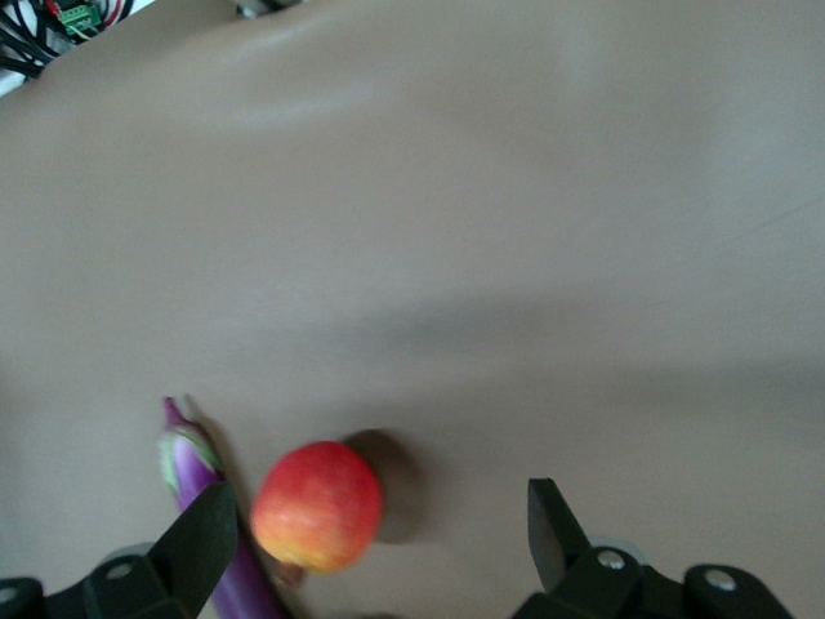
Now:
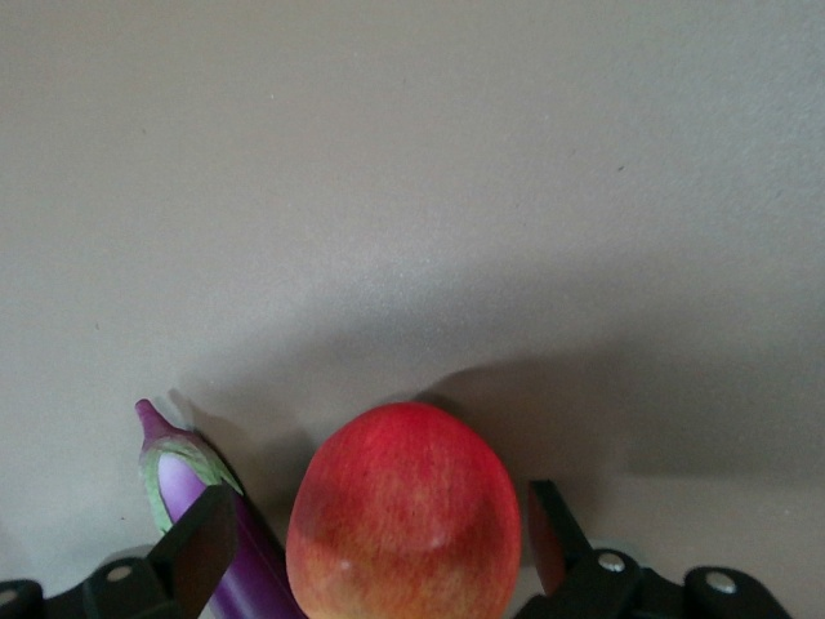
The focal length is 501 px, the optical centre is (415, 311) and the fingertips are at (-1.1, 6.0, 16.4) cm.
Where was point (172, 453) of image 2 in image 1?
[182, 436]
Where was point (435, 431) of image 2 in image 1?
[341, 461]
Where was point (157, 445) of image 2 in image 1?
[174, 429]
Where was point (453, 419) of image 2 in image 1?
[353, 455]
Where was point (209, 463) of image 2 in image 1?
[204, 445]
